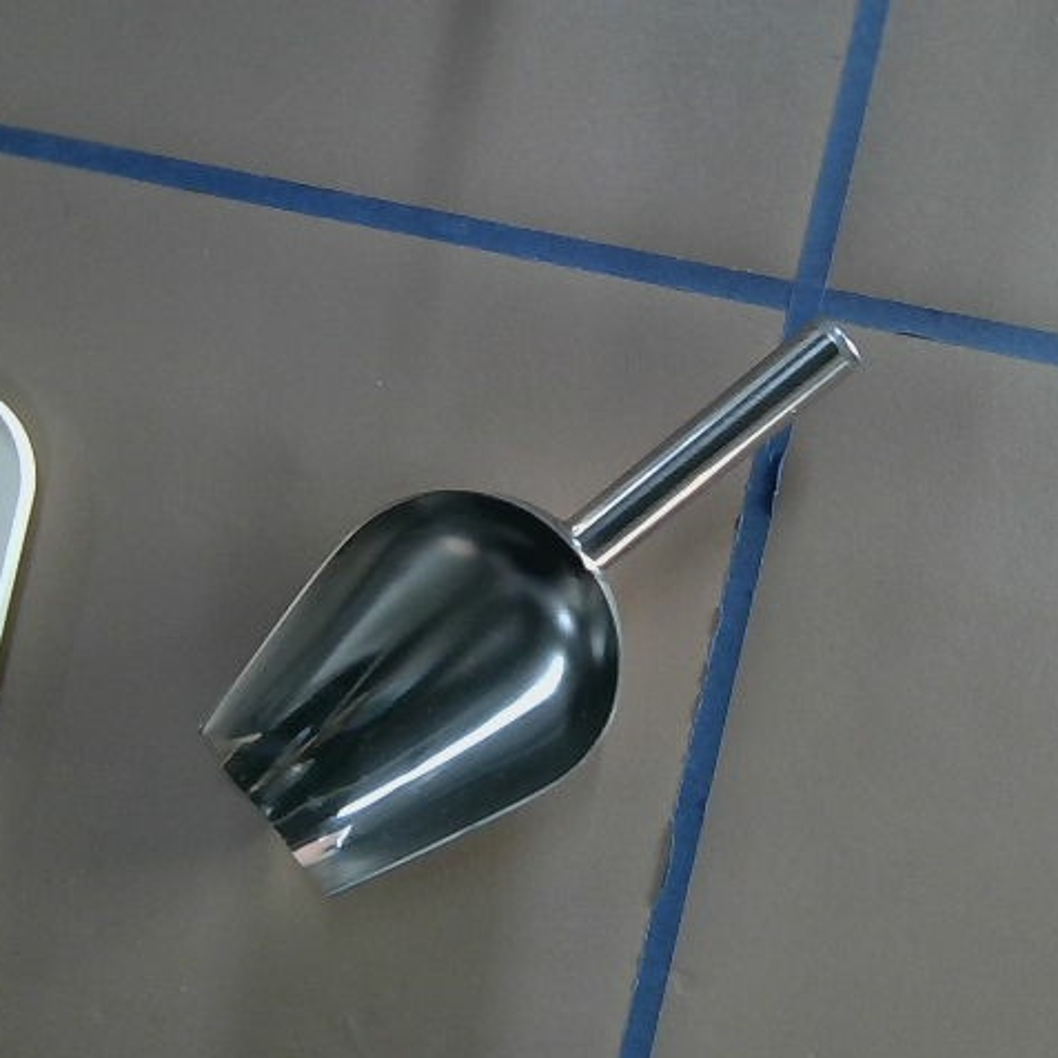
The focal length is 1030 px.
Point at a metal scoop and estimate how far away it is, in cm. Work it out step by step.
Position in the image: (433, 682)
Endpoints: (262, 812), (848, 340)
Size in the image = √((848 - 262)² + (812 - 340)²) = 752 px
True size ≈ 23.7 cm
Depth = focal length × true size / size in the image = 1030 × 23.7 / 752 = 32.5 cm
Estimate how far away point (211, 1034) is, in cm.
35.4
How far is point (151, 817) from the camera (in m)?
0.356
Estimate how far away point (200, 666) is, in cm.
35.6
